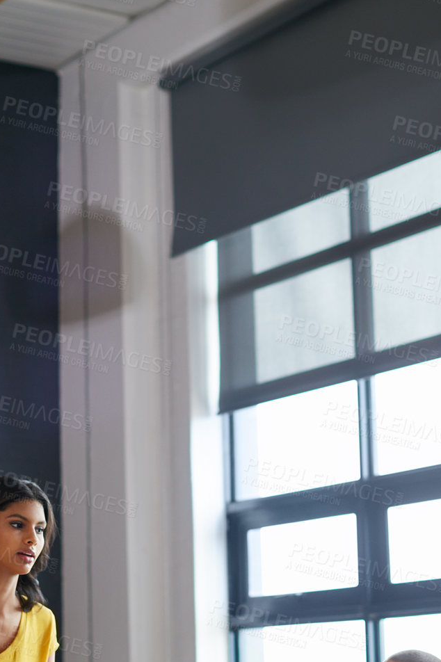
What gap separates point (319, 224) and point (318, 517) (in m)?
1.08

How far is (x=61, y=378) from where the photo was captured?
5.41 metres

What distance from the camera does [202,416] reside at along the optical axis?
16.4 feet

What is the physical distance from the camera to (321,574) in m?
4.43

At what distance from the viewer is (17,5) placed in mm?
5114

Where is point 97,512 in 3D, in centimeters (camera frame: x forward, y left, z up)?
(514, 52, -76)

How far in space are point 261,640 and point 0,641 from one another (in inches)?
69.2

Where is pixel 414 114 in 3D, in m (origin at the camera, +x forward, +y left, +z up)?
(4.17, -0.64, 0.71)

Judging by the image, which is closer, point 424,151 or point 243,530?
point 424,151

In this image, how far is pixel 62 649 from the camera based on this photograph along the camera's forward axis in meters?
5.14

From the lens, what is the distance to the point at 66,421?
536 centimetres

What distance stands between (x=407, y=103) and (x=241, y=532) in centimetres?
176

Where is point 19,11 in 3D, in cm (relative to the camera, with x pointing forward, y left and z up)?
(516, 82, 131)

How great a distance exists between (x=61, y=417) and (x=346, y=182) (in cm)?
175

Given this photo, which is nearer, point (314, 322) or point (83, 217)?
point (314, 322)

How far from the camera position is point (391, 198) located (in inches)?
171

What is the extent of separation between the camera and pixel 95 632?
5042 mm

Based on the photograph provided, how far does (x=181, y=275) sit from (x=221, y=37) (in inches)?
37.5

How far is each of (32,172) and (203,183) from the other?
923 mm

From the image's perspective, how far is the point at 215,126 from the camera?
16.5 feet
